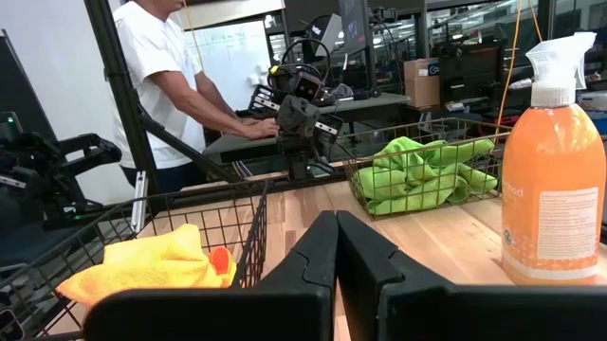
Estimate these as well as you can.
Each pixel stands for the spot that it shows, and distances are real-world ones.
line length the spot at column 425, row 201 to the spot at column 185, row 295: 55.3 centimetres
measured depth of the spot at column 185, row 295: 3.6 centimetres
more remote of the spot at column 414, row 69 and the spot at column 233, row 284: the spot at column 414, row 69
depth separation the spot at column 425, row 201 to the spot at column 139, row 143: 17.0 centimetres
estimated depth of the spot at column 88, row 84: 254.5 centimetres
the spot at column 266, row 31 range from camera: 328.2 centimetres
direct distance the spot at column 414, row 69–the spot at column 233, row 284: 233.3 centimetres
